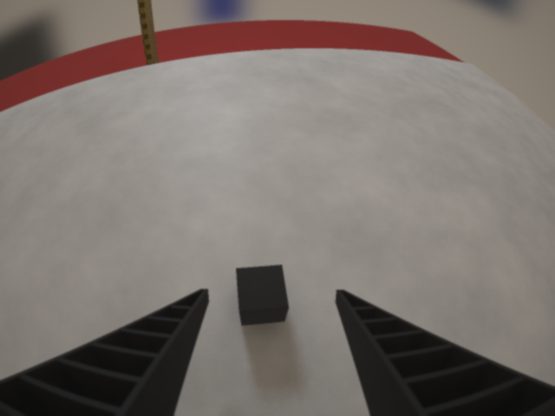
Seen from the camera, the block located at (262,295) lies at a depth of 12.7 cm.
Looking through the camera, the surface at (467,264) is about 16.8 cm away.
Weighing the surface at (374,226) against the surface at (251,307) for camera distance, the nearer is the surface at (251,307).
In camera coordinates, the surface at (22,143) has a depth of 22.6 cm.
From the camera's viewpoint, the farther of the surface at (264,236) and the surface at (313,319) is the surface at (264,236).
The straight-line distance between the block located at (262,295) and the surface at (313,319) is 3.6 cm.
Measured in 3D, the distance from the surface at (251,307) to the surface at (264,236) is 5.9 cm.
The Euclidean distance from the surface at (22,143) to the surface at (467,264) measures 43.4 cm.
